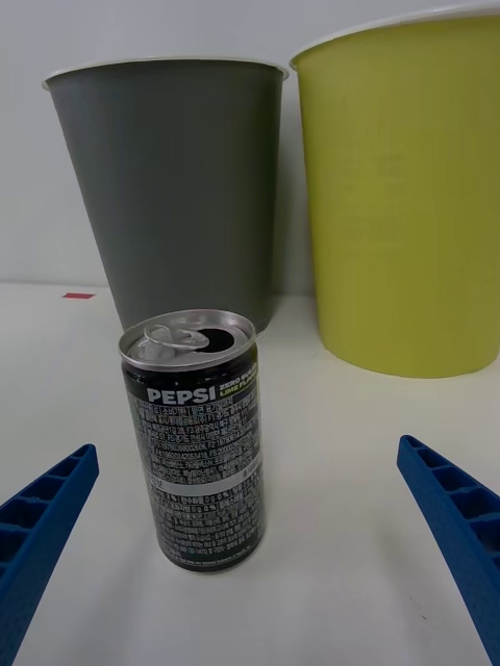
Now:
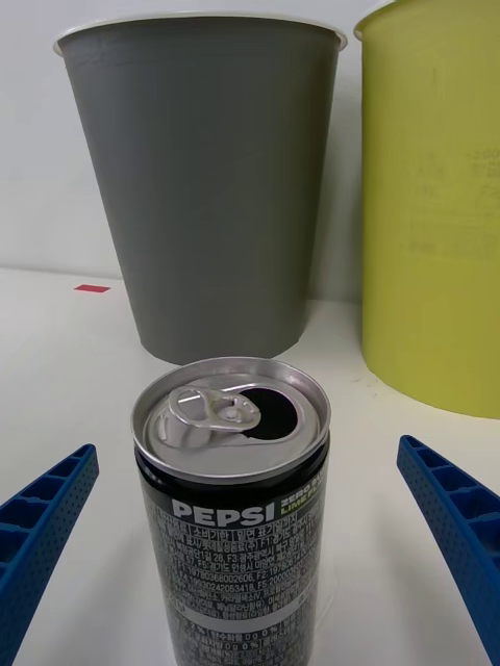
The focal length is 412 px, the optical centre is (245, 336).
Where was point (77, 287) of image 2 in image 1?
[65, 295]
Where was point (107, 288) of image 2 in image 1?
[92, 295]
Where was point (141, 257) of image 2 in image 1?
[122, 258]
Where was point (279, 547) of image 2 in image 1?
[222, 423]
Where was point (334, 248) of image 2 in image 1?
[295, 248]
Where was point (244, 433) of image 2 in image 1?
[196, 350]
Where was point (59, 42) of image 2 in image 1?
[47, 81]
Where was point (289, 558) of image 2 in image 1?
[230, 434]
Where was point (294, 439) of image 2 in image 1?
[229, 350]
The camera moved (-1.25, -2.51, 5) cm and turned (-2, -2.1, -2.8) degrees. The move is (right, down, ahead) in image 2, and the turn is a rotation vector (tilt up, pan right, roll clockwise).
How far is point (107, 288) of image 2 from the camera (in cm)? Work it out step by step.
Match in image 1: (92, 295)
Lens distortion: small
Without the rotation = (92, 295) rotated by (2, 2.1, 2.8) degrees = (111, 274)
Disparity in y = 274 - 288 = -14 px
Pixels from centre = 274 - 336 = -62 px
Depth = (focal length * move down - pixels from centre * move ahead) / disparity = (412 * (-2.51) - (-62) * 5) / (-14) = (-1034.12 - (-310)) / (-14) = -724.12 / (-14) = 51.7 cm
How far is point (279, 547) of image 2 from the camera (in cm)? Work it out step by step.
Match in image 1: (222, 423)
Lens distortion: small
Without the rotation = (222, 423) rotated by (2, 2.1, 2.8) degrees = (233, 407)
Disparity in y = 407 - 547 = -140 px
Pixels from centre = 407 - 336 = 71 px
Depth = (focal length * move down - pixels from centre * move ahead) / disparity = (412 * (-2.51) - 71 * 5) / (-140) = (-1034.12 - 355) / (-140) = -1389.12 / (-140) = 9.9 cm
